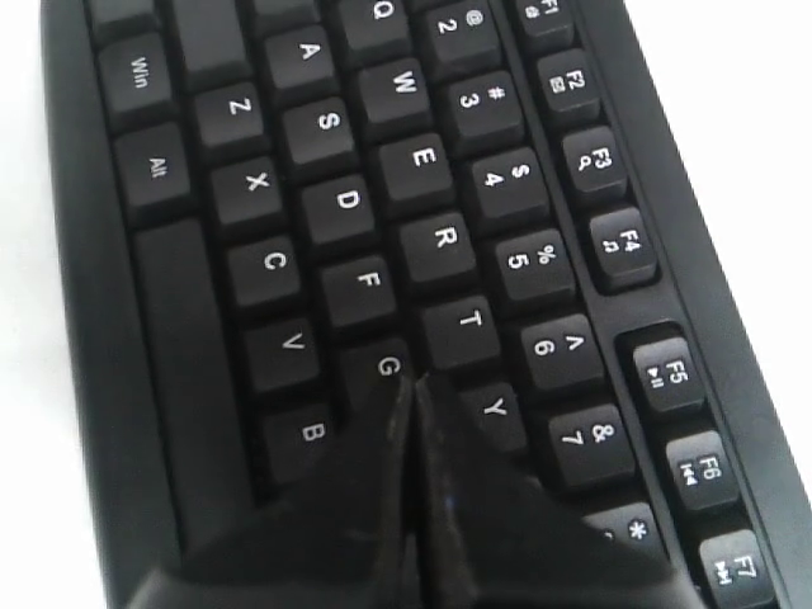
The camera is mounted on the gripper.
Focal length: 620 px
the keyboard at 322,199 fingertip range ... 5.8cm
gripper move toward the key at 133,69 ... 6.5cm left, 6.8cm up and 5.6cm forward
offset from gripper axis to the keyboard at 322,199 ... 1.9cm left and 4.2cm up
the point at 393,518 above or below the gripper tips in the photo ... below
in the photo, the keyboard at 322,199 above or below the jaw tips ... above
